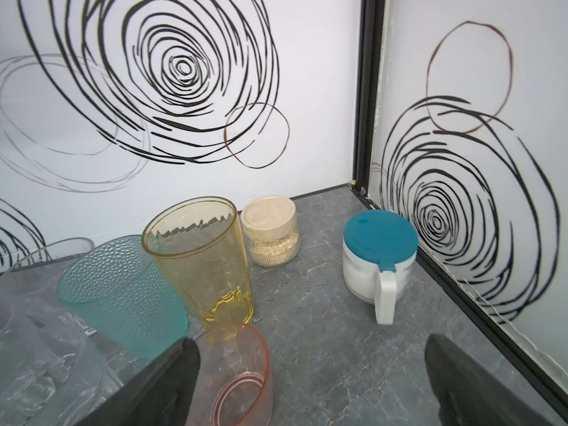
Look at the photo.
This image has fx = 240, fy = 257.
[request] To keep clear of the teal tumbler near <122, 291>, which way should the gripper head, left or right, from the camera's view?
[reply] right
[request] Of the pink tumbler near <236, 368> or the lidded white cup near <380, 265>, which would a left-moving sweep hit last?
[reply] the pink tumbler
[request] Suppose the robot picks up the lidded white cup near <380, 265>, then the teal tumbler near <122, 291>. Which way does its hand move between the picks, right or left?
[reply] left
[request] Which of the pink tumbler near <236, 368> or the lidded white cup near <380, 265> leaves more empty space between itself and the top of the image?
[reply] the pink tumbler
